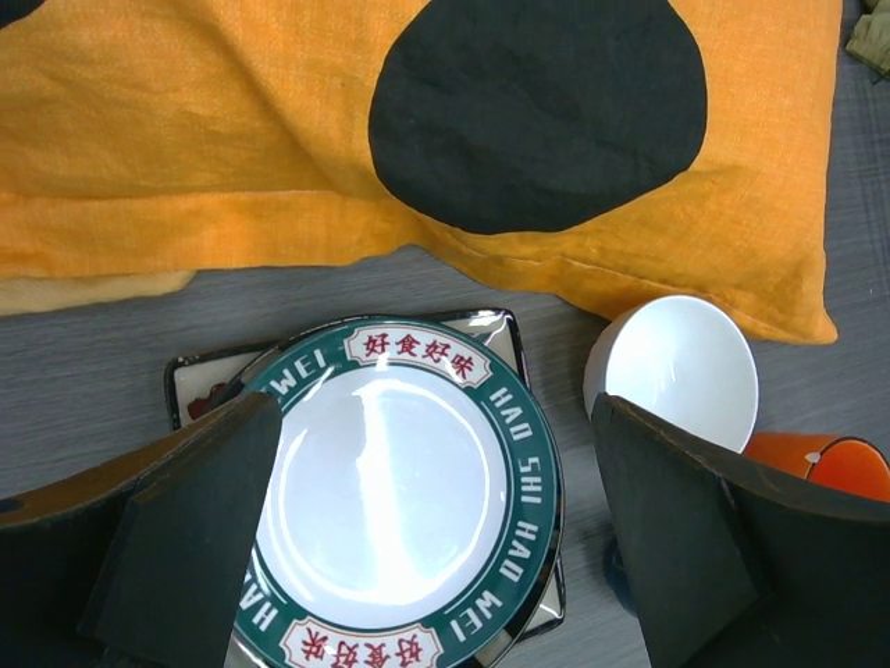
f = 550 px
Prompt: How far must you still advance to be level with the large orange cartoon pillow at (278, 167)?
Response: 14.8cm

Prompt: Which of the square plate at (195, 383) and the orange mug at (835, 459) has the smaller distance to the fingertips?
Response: the square plate

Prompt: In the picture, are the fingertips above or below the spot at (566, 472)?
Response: above

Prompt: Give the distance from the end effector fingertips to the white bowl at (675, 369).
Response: 29.0cm

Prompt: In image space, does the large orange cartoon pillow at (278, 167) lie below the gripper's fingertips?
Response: no

